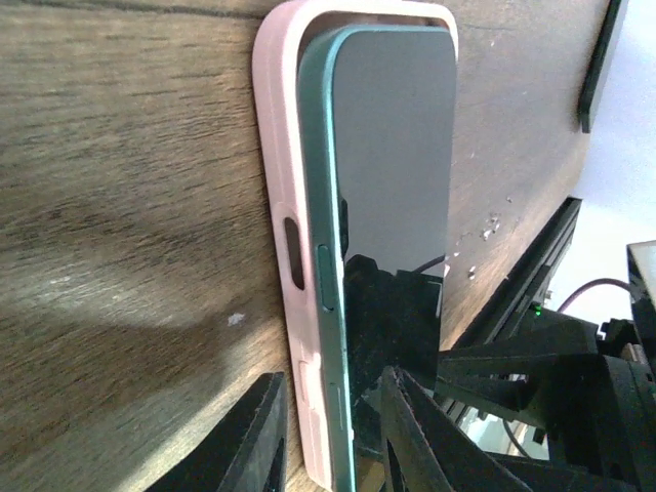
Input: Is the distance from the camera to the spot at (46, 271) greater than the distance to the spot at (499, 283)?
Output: nope
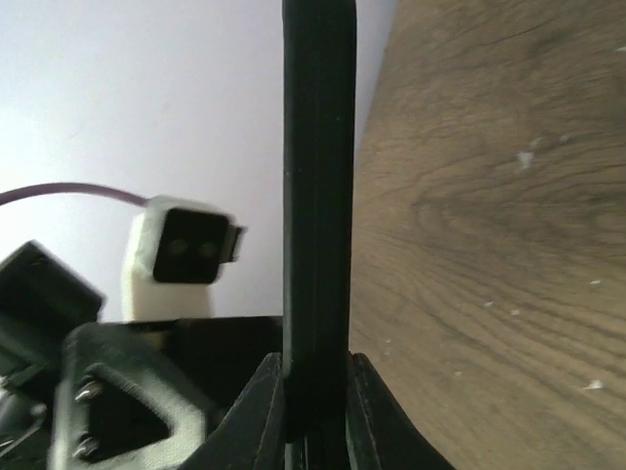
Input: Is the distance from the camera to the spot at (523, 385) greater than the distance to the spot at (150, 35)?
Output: nope
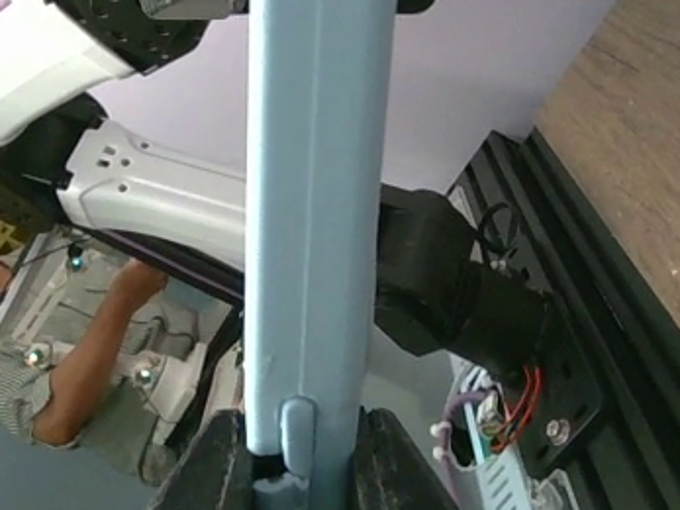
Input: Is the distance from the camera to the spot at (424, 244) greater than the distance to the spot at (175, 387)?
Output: nope
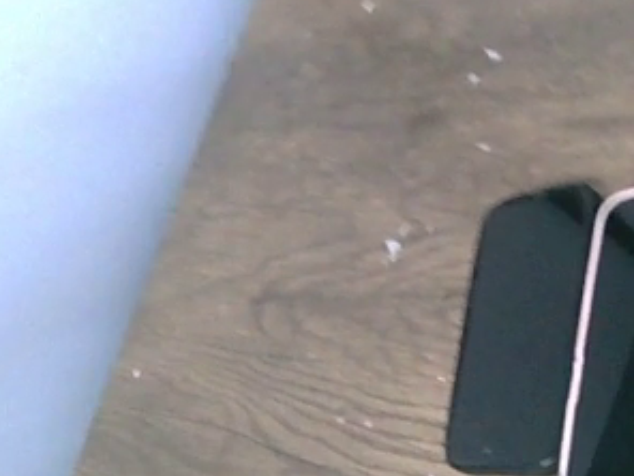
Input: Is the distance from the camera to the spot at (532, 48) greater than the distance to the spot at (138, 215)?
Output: nope
